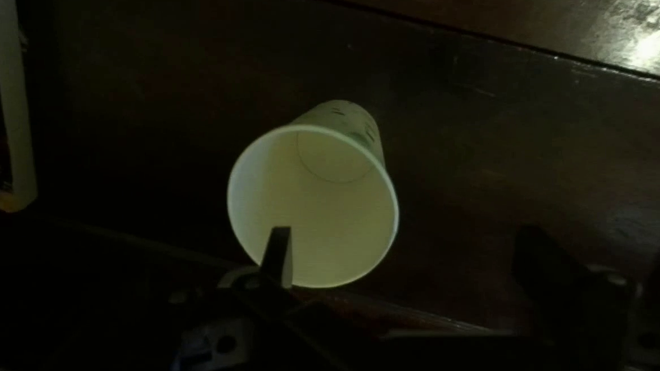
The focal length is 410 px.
- Estimate depth: the spot at pixel (341, 46). Answer in cm. Leave out the unit.
= 27.3
- Estimate depth: the spot at pixel (586, 197). Answer in cm. Leave out the unit.
= 29.1
- Estimate depth: the spot at pixel (489, 75). Answer in cm. Leave out the unit.
= 26.7
- Estimate depth: the spot at pixel (591, 274). Answer in cm. Leave out the unit.
= 12.4
- Estimate depth: the spot at pixel (533, 364). Answer in cm. Leave out the unit.
= 8.5
